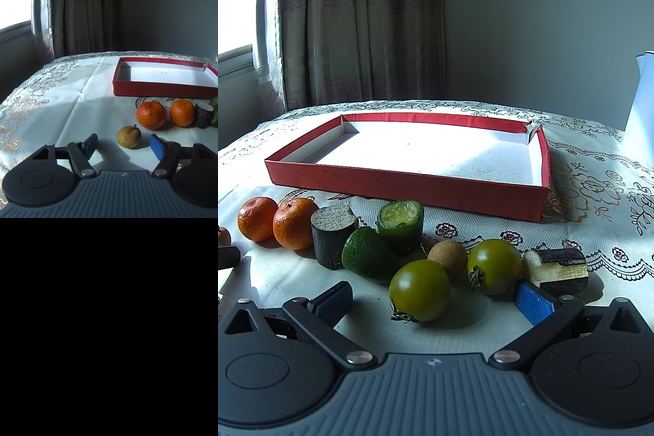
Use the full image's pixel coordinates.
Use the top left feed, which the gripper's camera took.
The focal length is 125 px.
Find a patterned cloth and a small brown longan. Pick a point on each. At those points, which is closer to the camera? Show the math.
Patterned cloth: at (60, 100), depth ≈ 24.6 cm
Small brown longan: at (129, 137), depth ≈ 14.4 cm
Depths: 14.4 < 24.6
Closer: small brown longan
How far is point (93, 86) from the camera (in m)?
0.290
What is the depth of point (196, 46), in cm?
98.6
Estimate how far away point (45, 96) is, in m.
0.262
